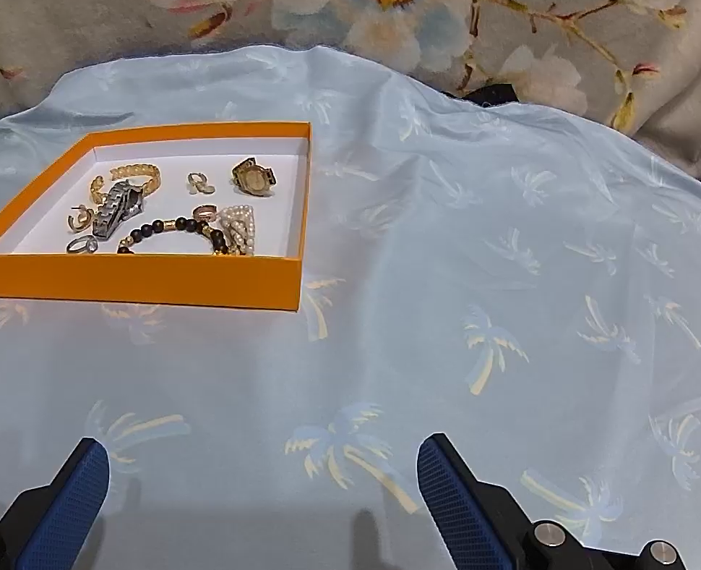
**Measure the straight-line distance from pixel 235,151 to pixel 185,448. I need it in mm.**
about 283 mm

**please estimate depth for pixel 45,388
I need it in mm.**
about 161 mm

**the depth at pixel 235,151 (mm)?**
about 368 mm

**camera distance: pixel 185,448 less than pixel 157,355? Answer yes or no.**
yes

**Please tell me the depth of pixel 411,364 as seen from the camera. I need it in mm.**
about 199 mm

